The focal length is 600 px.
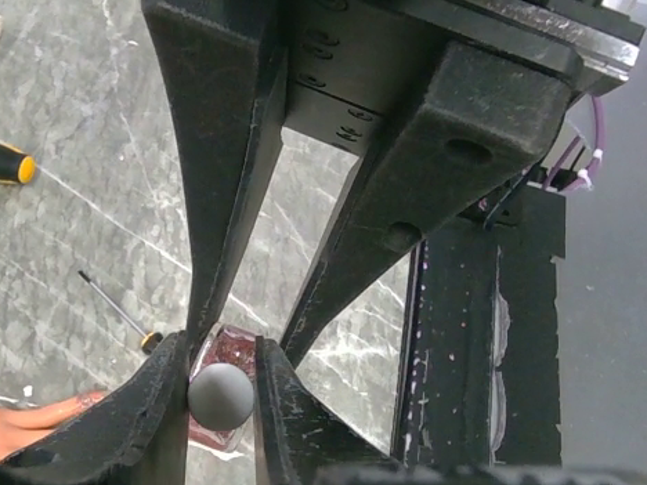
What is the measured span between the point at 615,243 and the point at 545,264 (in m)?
0.079

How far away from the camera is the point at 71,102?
496mm

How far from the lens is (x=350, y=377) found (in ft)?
1.445

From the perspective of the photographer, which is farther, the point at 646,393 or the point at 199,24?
the point at 646,393

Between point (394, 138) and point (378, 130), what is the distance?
0.163ft

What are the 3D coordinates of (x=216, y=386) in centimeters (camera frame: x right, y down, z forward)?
(-2.4, 3.2, 13.0)

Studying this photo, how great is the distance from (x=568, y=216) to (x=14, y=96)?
494mm

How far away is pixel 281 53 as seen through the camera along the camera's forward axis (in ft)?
0.378

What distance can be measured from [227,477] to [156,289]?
0.145 m

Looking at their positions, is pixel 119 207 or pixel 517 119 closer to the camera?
pixel 517 119

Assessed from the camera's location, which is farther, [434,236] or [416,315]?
[434,236]

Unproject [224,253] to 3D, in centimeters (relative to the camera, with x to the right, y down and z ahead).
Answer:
(-2.5, 0.3, 14.8)

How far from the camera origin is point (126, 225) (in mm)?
455

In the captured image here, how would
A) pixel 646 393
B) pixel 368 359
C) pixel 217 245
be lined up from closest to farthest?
pixel 217 245, pixel 368 359, pixel 646 393

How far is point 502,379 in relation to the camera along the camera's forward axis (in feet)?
1.522

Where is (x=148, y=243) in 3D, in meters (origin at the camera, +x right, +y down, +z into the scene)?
(-0.136, 0.001, 0.452)

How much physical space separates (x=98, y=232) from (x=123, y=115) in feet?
0.381

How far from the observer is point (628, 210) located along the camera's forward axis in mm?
580

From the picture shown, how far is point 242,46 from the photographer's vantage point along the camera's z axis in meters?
0.096

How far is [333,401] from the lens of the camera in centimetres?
42.9

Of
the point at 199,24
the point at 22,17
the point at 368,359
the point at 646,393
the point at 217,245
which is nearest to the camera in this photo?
the point at 199,24

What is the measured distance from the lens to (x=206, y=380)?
0.130 metres
